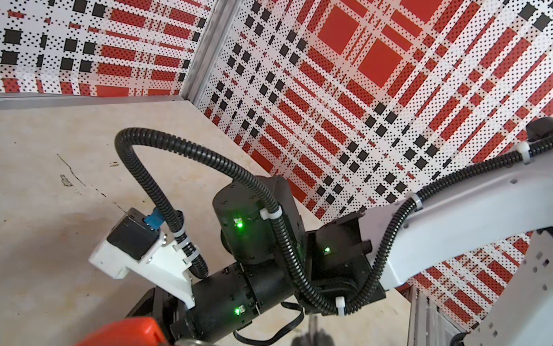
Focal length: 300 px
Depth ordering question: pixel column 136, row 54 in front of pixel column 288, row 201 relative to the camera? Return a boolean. false
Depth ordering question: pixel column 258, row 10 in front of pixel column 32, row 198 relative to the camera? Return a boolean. false
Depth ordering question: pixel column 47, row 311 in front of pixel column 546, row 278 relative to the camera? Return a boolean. false
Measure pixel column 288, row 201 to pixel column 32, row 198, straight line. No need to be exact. Measured point to point, pixel column 288, row 201 and pixel column 32, row 198 are 327mm apart.
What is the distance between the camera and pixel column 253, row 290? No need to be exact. The camera is separated from pixel column 253, row 290 by 293mm.
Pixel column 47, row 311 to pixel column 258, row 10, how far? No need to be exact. The real-world distance between pixel column 47, row 311 and pixel column 258, row 10 is approximately 655mm.
